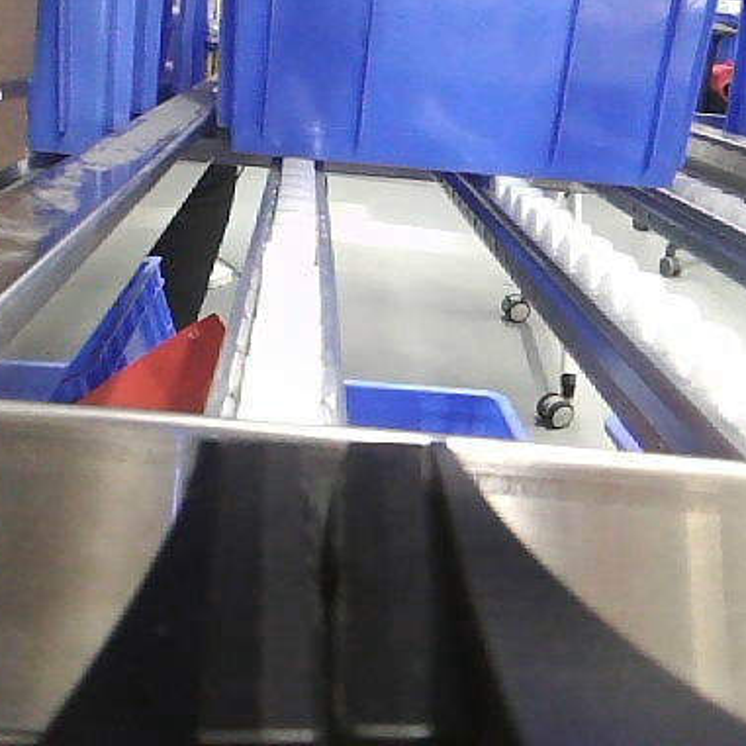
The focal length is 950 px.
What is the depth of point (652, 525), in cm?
19.3
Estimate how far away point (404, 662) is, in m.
0.078
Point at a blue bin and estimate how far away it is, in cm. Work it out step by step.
Pixel: (504, 42)
Edges: (227, 17), (703, 59)
Apparent size = sqrt((703 - 227)^2 + (59 - 17)^2) = 478 px
Real size ≈ 33.1 cm
Depth = focal length * real size / apparent size = 950 * 33.1 / 478 = 65.8 cm
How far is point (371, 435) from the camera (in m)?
0.182
